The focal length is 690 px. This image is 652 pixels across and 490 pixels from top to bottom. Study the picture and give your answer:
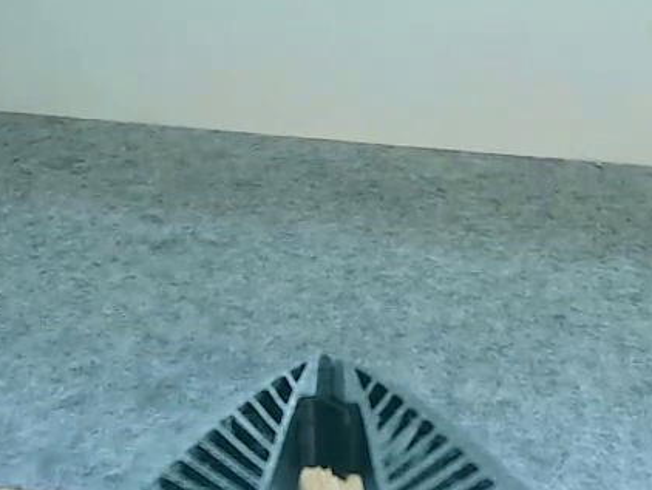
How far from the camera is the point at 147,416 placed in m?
0.267

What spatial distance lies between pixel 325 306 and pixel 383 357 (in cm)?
4.2

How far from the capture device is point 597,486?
23.7 centimetres

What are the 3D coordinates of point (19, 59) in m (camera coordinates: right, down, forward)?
(-0.199, -0.121, 0.472)

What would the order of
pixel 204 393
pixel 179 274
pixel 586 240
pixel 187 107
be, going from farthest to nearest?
pixel 187 107
pixel 586 240
pixel 179 274
pixel 204 393

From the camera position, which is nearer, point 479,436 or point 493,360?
point 479,436

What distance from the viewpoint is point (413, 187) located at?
409 millimetres

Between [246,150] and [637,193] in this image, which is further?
[246,150]

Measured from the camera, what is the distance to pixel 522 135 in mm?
437

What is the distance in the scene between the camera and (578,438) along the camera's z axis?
10.03 inches

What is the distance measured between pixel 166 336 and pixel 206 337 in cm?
1.7

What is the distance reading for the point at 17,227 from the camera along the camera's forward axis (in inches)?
14.65

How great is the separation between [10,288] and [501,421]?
0.742 ft

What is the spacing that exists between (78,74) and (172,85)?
63mm

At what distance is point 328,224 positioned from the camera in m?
0.376

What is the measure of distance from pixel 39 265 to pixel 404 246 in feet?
0.583

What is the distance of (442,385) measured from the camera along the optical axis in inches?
10.95

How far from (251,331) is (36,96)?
27.6cm

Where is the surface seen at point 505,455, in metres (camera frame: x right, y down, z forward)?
(0.065, 0.076, 0.249)

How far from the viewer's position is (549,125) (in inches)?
16.97

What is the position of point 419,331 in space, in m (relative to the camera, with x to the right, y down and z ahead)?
(0.041, 0.038, 0.304)

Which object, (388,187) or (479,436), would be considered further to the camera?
(388,187)

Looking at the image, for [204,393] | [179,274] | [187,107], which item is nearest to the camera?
[204,393]
